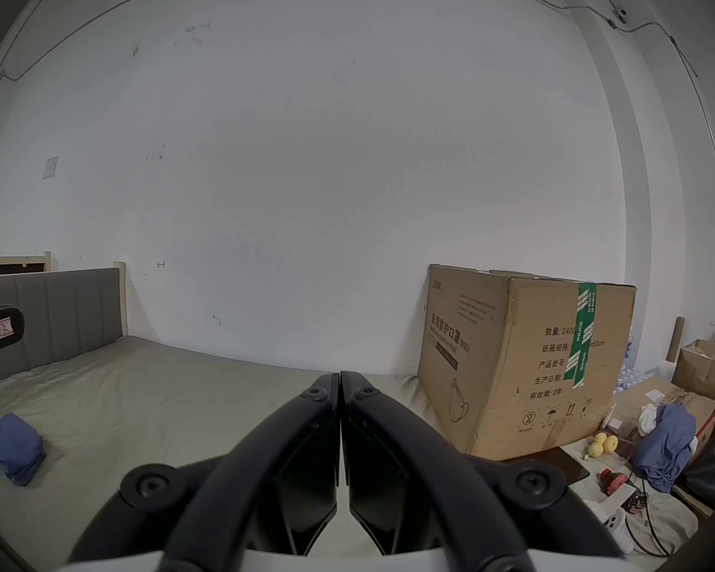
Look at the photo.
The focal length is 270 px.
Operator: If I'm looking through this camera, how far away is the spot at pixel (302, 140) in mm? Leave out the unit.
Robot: 1030
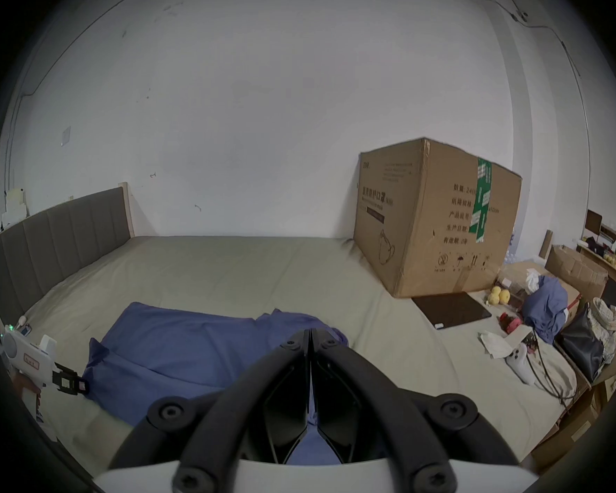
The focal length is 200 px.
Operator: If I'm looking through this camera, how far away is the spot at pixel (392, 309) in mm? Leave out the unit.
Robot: 531
